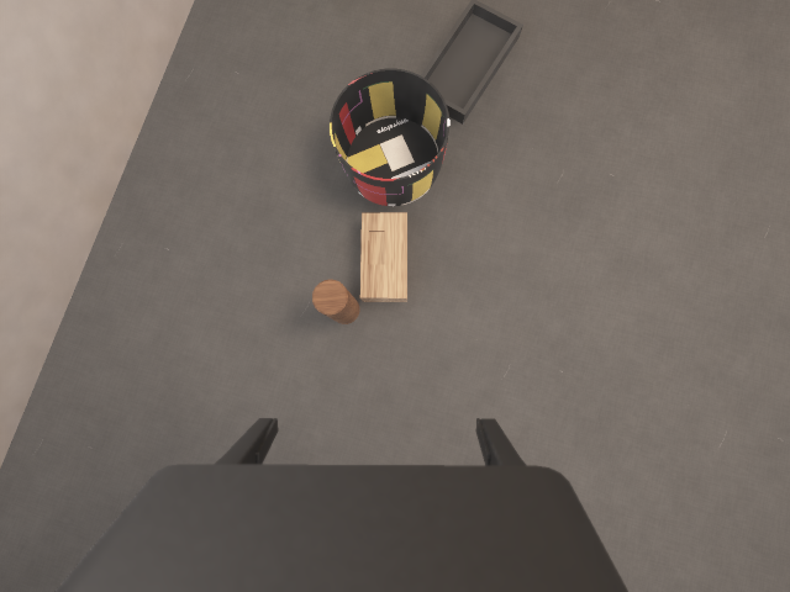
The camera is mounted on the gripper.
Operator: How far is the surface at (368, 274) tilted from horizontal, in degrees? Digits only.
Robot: 0
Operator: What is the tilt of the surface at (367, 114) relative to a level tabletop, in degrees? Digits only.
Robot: 85
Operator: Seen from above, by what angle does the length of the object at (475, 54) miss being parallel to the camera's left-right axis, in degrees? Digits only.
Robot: 58
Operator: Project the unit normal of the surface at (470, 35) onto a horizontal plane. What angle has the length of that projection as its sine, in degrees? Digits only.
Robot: 0
